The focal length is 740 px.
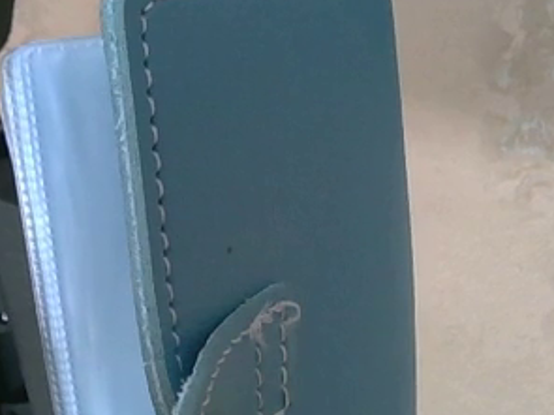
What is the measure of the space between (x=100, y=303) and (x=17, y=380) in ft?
0.241

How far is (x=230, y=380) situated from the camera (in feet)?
0.317

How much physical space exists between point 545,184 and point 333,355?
0.236m

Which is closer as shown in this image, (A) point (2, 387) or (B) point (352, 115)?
(B) point (352, 115)

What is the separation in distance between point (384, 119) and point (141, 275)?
2.47 inches

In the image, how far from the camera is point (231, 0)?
99 millimetres

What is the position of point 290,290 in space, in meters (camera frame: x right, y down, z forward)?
(0.002, 0.013, 0.115)

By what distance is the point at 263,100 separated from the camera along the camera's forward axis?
0.105m

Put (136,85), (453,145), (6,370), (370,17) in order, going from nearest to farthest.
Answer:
(136,85) → (370,17) → (6,370) → (453,145)

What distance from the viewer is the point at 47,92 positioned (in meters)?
0.100

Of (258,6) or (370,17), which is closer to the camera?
(258,6)

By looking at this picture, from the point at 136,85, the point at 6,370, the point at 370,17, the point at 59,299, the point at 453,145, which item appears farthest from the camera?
the point at 453,145

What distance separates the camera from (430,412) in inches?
13.41

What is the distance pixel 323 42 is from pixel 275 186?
26 mm

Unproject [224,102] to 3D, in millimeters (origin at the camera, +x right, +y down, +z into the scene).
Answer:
(-7, -14, 98)

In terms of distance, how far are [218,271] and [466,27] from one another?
0.307m

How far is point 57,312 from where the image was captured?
110mm

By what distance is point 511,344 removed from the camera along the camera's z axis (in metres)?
0.328

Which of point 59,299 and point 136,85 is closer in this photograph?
point 136,85

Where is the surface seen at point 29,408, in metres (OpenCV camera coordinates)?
(-0.057, 0.046, 0.166)

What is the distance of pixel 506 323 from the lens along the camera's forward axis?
1.084 feet

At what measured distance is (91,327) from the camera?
10.8cm

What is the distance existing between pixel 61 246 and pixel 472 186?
0.276 m
